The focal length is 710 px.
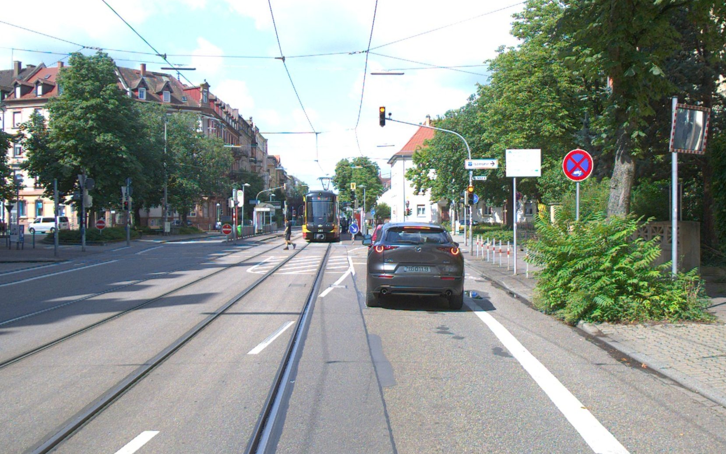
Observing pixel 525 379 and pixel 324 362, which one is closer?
pixel 525 379

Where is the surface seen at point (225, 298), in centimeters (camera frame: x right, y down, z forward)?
(-271, 135, 1410)

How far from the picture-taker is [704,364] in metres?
7.96

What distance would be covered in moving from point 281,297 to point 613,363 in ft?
25.1

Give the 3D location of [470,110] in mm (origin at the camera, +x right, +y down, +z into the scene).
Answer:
(7623, -7880, 49783)

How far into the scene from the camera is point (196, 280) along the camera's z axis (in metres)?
18.5

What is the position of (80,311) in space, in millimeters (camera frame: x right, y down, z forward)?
(-4848, 1388, 12364)

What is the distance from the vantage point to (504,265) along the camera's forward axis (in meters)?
23.9

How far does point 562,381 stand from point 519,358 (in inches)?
44.1

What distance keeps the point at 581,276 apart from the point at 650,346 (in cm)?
256

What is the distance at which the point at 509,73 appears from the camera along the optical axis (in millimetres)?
39686

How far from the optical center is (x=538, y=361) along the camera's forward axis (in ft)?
26.3

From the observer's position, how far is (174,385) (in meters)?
6.74

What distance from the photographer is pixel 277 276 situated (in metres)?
19.5

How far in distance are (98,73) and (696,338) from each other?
51191mm

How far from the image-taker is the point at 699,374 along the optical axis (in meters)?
7.47

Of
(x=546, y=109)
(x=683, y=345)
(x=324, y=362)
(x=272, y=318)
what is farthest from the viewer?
(x=546, y=109)

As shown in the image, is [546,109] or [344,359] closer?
[344,359]

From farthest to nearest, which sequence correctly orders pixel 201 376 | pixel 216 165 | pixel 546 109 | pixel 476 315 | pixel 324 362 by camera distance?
1. pixel 216 165
2. pixel 546 109
3. pixel 476 315
4. pixel 324 362
5. pixel 201 376

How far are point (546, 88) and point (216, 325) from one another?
3061cm

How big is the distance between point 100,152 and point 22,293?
38254 millimetres

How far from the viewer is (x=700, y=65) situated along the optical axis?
15045 millimetres
